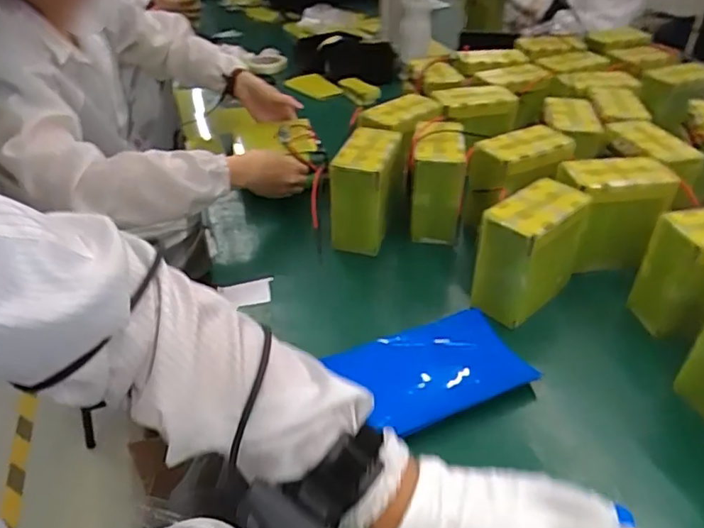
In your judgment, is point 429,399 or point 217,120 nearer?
point 429,399

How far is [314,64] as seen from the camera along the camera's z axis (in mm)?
1470

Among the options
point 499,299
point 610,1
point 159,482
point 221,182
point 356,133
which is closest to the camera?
point 499,299

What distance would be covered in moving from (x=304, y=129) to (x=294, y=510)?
2.528 ft

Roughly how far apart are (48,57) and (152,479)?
0.732 metres

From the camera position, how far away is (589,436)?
605 millimetres

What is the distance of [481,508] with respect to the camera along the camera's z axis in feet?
1.132

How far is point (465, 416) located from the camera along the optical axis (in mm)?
594

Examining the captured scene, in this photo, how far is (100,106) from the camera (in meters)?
0.990

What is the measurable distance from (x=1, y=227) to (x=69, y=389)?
110mm

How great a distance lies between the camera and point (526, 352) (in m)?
0.688

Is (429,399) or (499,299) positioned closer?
(429,399)

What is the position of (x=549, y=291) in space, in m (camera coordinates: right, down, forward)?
(0.260, 0.036, 0.730)

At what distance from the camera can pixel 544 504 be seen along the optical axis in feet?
1.148

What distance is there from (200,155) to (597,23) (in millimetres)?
1591

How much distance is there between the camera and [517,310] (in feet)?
2.289

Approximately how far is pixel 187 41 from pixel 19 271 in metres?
0.964

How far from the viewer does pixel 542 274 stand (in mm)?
694

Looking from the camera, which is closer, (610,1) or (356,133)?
(356,133)

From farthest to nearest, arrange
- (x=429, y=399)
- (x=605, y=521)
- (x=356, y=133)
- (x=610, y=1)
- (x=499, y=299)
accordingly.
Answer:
(x=610, y=1) > (x=356, y=133) > (x=499, y=299) > (x=429, y=399) > (x=605, y=521)

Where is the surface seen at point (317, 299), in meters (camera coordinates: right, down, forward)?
(-0.049, 0.051, 0.790)

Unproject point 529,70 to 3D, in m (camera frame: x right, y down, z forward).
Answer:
(0.361, -0.393, 1.123)

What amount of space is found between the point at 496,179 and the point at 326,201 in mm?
253
